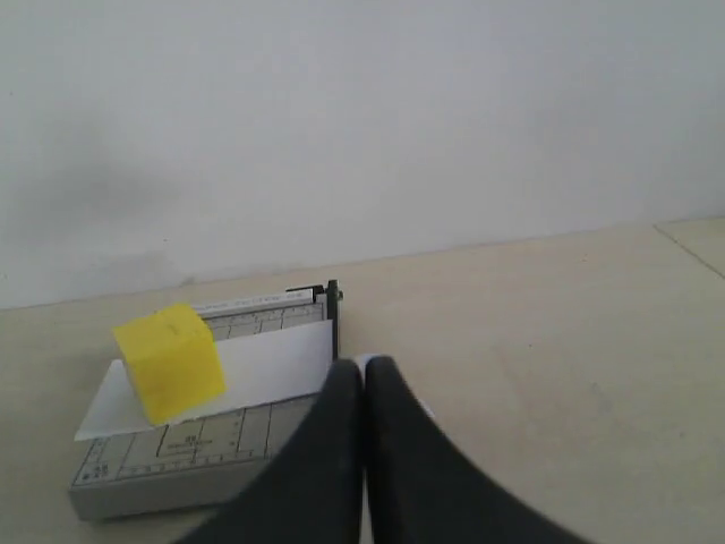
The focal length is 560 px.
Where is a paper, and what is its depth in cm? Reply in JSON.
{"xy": [270, 367], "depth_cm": 47.4}
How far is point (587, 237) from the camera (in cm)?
70.4
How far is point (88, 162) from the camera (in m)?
0.649
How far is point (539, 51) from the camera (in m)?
0.613
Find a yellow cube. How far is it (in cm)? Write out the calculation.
Location: (175, 371)
Edge pixels: (155, 314), (190, 408)
Span in the image = sqrt((190 - 155)**2 + (408 - 314)**2) = 100 px
True span ~ 8.0 cm
Distance from the camera = focal length * true span / span in the image = 560 * 8.0 / 100 = 44.8 cm
